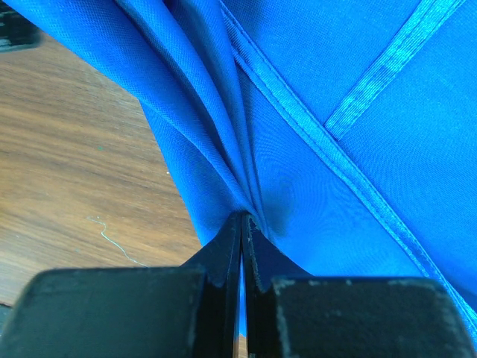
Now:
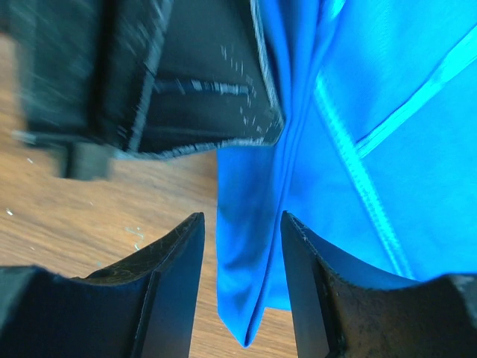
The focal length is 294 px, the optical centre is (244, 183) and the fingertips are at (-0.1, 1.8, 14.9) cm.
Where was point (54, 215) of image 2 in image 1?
[21, 206]
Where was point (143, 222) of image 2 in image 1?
[100, 211]
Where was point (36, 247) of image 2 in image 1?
[19, 235]
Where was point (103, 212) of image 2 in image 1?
[60, 201]
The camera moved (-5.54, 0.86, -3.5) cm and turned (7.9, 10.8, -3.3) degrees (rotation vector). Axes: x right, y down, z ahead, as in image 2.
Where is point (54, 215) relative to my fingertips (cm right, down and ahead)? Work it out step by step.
Same point in image 1: (21, 206)
Lens distortion: small
Corrected for the turn = (21, 206) rotated by (-7.9, -10.8, 3.3) degrees = (-91, 239)
Shift in x = -91 - 54 = -145 px
Pixels from centre = -91 - 244 = -335 px
Depth = (focal length · move right - pixels from centre · move ahead) / shift = (294 · (-5.54) - (-335) · (-3.5)) / (-145) = (-1628.76 - 1172.5) / (-145) = -2801.26 / (-145) = 19.3 cm
Right of the camera ≈ -12.7 cm
Down from the camera ≈ 2.1 cm
From the fingertips = (right, down, depth) - fingertips = (-12.7, 2.1, 19.3) - (-0.1, 1.8, 14.9) = (-12.6, 0.3, 4.4) cm
Would closing now pinch that exact spot? no
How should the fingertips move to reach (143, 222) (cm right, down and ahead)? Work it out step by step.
Same point in image 1: (100, 211)
Lens distortion: small
Corrected for the turn = (100, 211) rotated by (-7.9, -10.8, 3.3) degrees = (16, 248)
Shift in x = 16 - 143 = -127 px
Pixels from centre = 16 - 244 = -228 px
Depth = (focal length · move right - pixels from centre · move ahead) / shift = (294 · (-5.54) - (-228) · (-3.5)) / (-127) = (-1628.76 - 798) / (-127) = -2426.76 / (-127) = 19.1 cm
Right of the camera = (x - centre x) · depth / focal length = (143 - 244) · 19.1 / 294 = -6.6 cm
Down from the camera = (y - centre y) · depth / focal length = (222 - 183) · 19.1 / 294 = 2.5 cm
From the fingertips = (right, down, depth) - fingertips = (-6.6, 2.5, 19.1) - (-0.1, 1.8, 14.9) = (-6.5, 0.7, 4.2) cm
Would closing now pinch that exact spot? no
